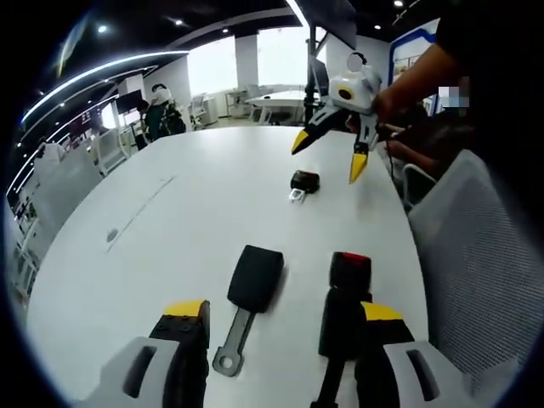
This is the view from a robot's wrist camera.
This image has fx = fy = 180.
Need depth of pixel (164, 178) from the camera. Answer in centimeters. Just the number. 43.3
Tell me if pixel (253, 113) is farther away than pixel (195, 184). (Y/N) Y
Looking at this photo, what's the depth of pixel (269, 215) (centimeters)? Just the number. 30.0
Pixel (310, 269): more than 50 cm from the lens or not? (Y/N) N
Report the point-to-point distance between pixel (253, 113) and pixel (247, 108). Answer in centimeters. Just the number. 192.1
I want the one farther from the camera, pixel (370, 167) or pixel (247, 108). pixel (247, 108)
